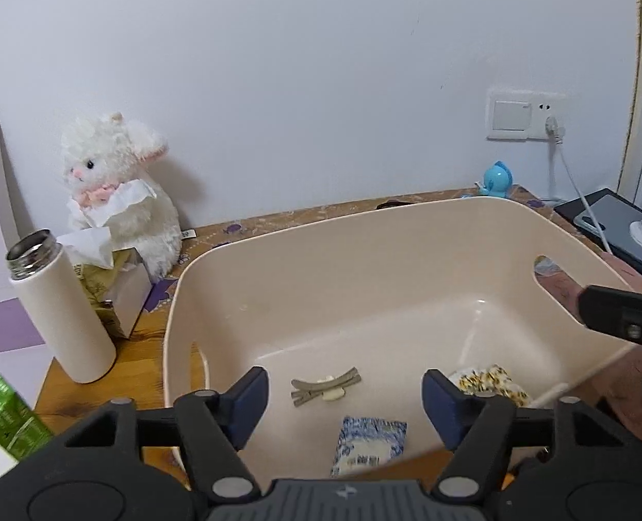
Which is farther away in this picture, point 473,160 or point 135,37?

Point 473,160.

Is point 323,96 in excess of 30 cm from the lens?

Yes.

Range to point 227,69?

Approx. 47.7 cm.

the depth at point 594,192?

Approx. 66.6 cm.

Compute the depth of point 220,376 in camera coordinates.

Approx. 28.8 cm.

